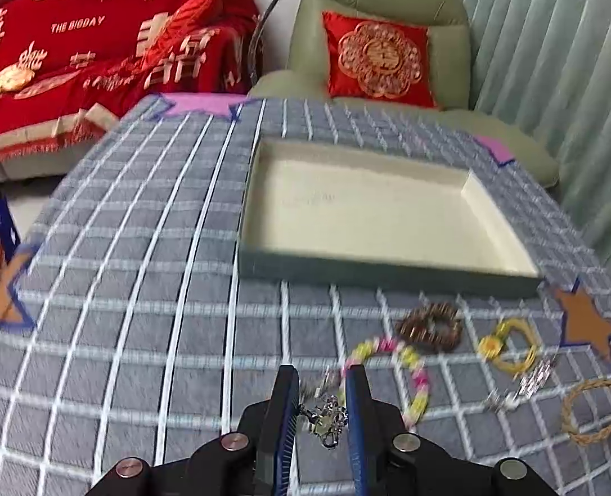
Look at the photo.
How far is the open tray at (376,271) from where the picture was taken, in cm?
26.7 cm

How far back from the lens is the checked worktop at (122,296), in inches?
9.5 in

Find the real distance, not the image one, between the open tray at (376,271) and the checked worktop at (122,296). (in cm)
20.0 cm

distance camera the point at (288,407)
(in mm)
85 mm

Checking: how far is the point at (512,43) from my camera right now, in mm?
1073 mm

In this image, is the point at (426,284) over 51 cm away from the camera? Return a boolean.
False

